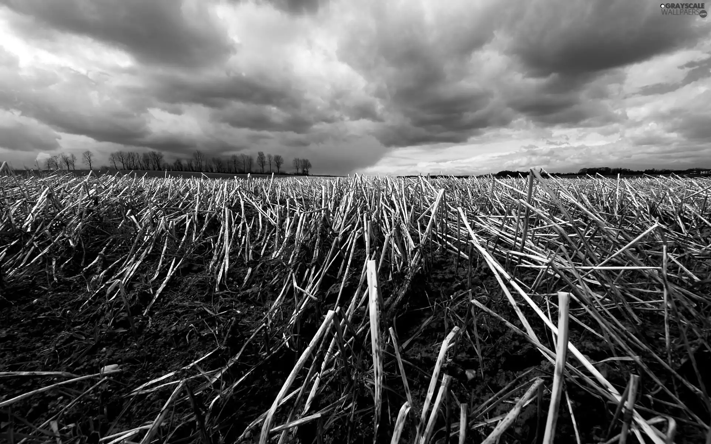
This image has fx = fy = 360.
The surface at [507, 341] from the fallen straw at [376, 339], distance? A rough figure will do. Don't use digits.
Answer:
eighteen centimetres
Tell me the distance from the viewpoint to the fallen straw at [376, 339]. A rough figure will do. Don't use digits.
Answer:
thirty-nine centimetres
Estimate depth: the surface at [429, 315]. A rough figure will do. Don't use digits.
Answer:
fifty-two centimetres
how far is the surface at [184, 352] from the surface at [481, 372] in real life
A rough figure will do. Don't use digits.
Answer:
thirty-eight centimetres
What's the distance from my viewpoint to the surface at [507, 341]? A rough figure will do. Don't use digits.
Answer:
forty-five centimetres
